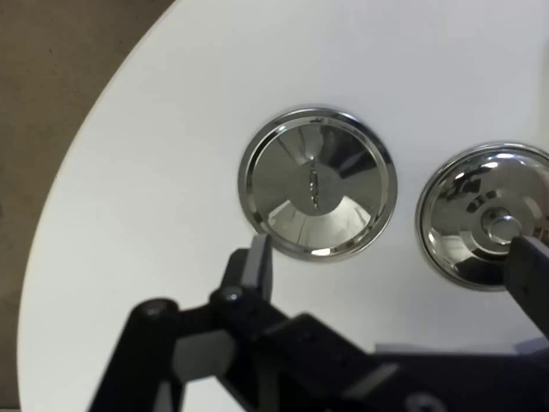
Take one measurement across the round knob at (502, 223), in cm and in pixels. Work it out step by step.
Real size ≈ 1.9 cm
Endpoints: (487, 235), (513, 216)
Apparent size = √((513 − 487)² + (235 − 216)²) = 32 px
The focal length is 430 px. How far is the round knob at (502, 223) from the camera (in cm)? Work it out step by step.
Distance from the camera = focal length × real size ÷ apparent size = 430 × 1.9 ÷ 32 = 25.5 cm
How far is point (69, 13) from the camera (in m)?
1.145
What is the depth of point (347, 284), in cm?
29.7
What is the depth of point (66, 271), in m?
0.324
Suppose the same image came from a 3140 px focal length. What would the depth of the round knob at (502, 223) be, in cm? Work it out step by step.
Distance from the camera = focal length × real size ÷ apparent size = 3140 × 1.9 ÷ 32 = 186.4 cm
